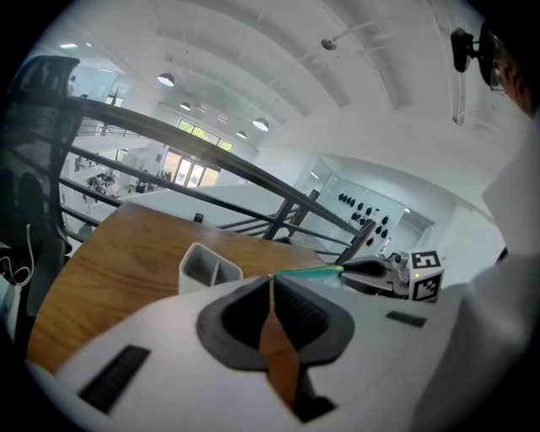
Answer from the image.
Out of pixel <197, 103> and pixel <356, 245>, which is closer in? Pixel <356, 245>
Is pixel <287, 151> less than 2 metres away from where the picture was taken? True or false? False
what depth is pixel <338, 125> at
Use meters. 2.56 metres
i need the depth for pixel <336, 235>
Use meters. 3.87 metres
Which is farther away in this picture, pixel <358, 198> or pixel <362, 251>? Pixel <358, 198>
